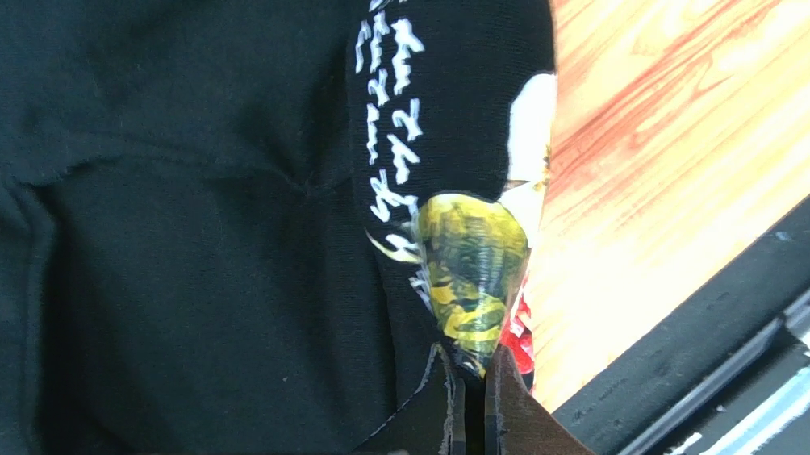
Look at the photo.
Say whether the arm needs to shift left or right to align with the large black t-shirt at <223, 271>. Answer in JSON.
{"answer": "left"}

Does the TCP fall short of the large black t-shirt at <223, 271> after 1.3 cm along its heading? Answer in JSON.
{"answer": true}

